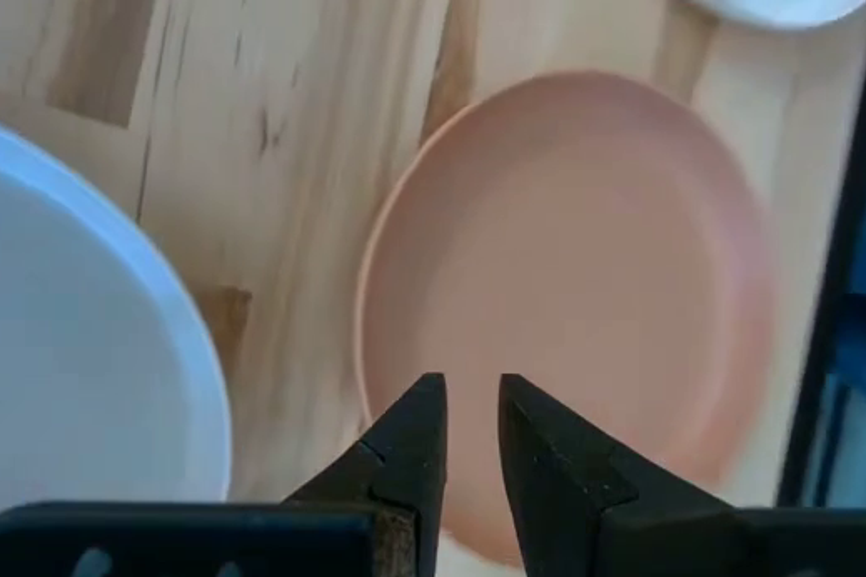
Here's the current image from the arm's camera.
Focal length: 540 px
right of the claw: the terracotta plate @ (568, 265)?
Yes.
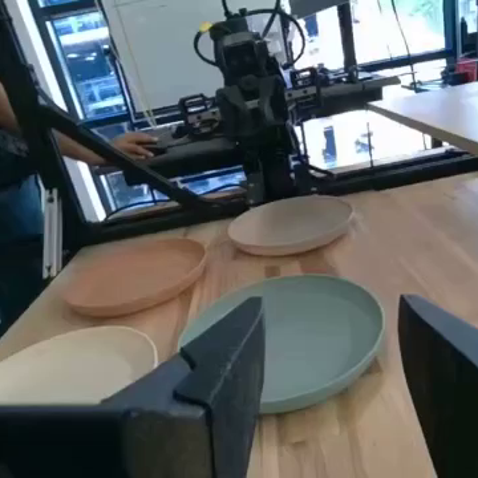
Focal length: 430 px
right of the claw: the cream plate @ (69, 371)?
No.
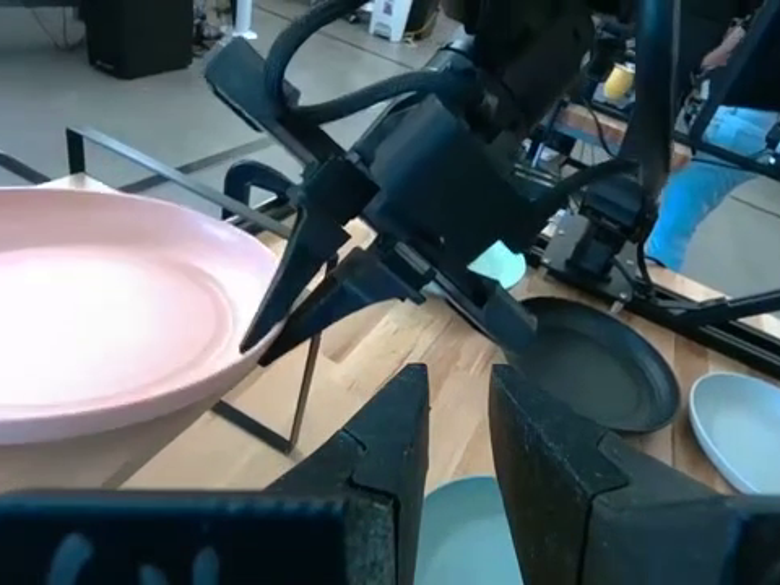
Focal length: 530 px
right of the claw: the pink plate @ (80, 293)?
No.
